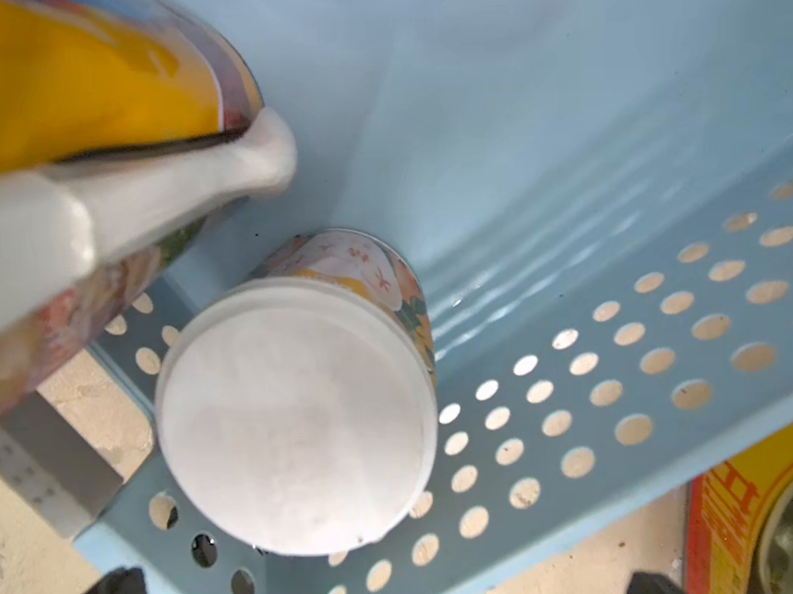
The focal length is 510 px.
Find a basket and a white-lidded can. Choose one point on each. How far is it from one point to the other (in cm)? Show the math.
Basket: pixel (708, 312), depth ~ 13.5 cm
White-lidded can: pixel (296, 421), depth ~ 11.1 cm
Gap in the image plane ~ 10.8 cm
Depth gap = 13.5 - 11.1 = 2.4 cm
Total distance = sqrt(gap in the image plane**2 + depth gap**2) = sqrt(10.8**2 + 2.4**2) = 11.1 cm
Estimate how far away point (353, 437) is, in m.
0.112
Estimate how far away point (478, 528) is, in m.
0.128
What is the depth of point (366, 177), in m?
0.165
